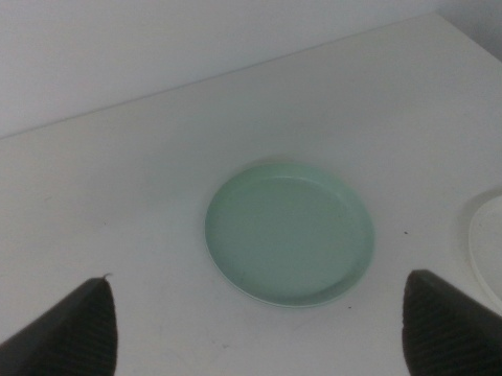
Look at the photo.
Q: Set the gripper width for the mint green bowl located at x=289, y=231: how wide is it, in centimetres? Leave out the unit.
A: 18.7
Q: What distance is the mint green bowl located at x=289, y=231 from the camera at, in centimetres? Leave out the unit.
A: 53.3
